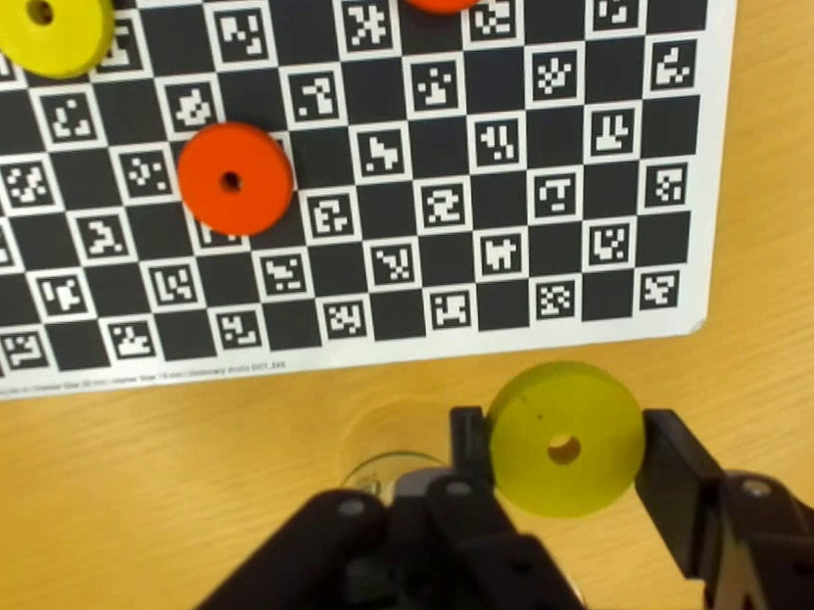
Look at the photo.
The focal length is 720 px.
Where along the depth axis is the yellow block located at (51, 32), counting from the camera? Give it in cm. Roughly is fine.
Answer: 21 cm.
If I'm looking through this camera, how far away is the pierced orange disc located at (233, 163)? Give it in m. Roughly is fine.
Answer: 0.23 m.
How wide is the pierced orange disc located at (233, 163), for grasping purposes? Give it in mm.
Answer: 36 mm.
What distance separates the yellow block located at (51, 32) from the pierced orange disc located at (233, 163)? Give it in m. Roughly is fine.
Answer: 0.06 m.
